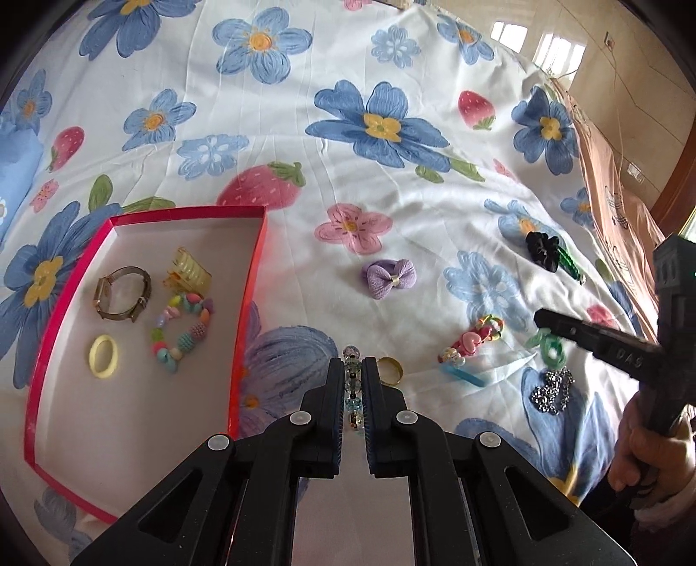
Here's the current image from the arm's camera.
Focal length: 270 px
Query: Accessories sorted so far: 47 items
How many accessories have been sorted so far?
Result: 47 items
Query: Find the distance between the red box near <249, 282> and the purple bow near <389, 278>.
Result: 117mm
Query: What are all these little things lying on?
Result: They are on a white fabric printed with blue flowers and strawberries.
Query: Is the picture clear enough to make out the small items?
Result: Yes, most of the small items are reasonably clear, though the image looks a little soft.
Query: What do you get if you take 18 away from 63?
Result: 45
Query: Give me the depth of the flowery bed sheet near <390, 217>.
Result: 297mm
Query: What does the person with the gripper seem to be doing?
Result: They seem to be picking up small accessories and gathering them in a box.
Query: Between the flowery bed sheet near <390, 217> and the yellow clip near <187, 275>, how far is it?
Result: 221mm
